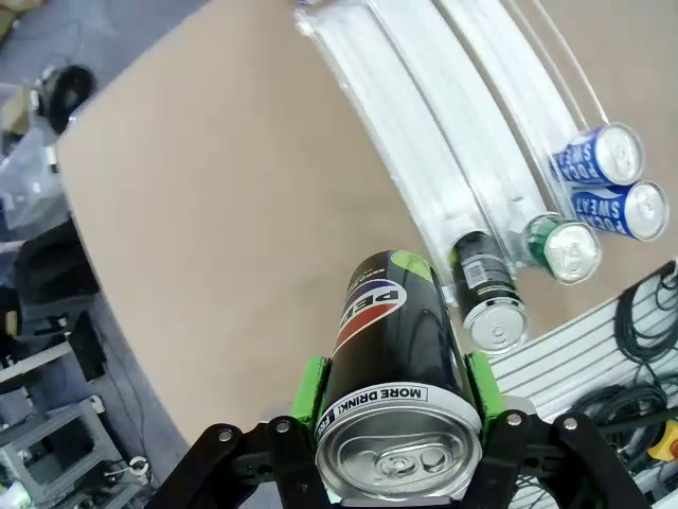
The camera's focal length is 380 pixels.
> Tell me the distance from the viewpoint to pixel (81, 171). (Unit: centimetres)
Around 51.2 centimetres.
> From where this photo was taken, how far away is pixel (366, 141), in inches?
16.7 inches.
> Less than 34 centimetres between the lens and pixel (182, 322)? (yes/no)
no
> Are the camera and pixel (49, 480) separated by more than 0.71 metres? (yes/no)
yes
